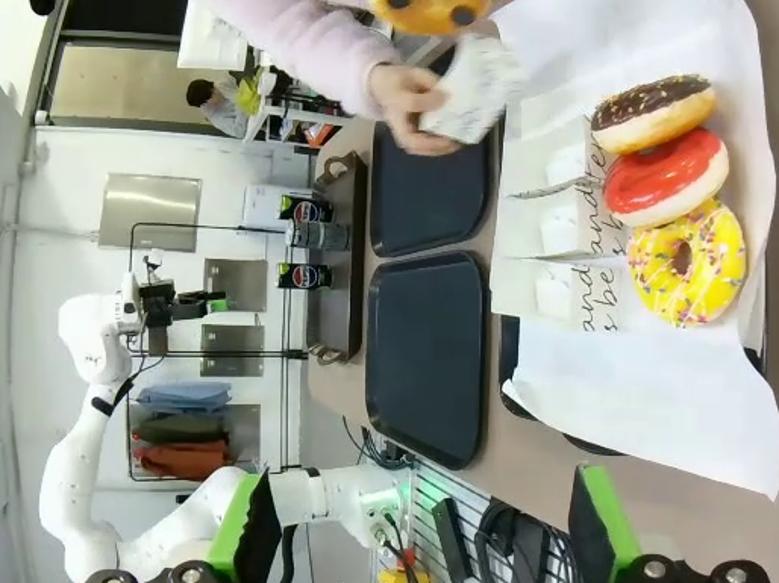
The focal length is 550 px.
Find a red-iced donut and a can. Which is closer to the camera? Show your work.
Red-iced donut: at (656, 183), depth ≈ 32.0 cm
Can: at (293, 274), depth ≈ 109.4 cm
Compare the depths: 32.0 < 109.4
Closer: red-iced donut
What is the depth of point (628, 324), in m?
0.412
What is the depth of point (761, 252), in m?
0.277
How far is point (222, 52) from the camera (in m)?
2.434
